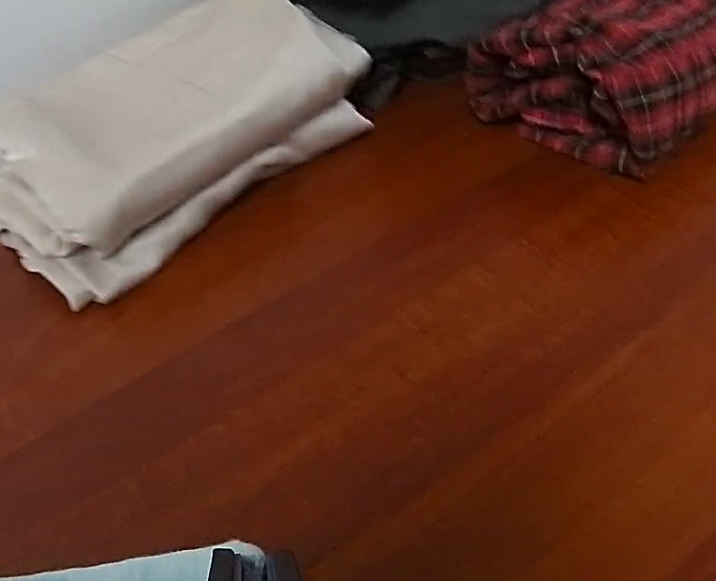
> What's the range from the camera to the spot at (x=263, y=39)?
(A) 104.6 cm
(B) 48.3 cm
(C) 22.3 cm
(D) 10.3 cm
B
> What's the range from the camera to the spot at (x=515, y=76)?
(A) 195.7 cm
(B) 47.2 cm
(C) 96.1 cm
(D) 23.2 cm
B
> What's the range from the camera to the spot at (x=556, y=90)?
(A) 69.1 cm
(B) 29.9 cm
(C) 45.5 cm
C
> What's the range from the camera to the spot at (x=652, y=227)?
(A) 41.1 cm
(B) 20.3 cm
A
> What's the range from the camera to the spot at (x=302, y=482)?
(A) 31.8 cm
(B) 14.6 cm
A
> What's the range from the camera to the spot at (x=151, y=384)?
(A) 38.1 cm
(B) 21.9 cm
A
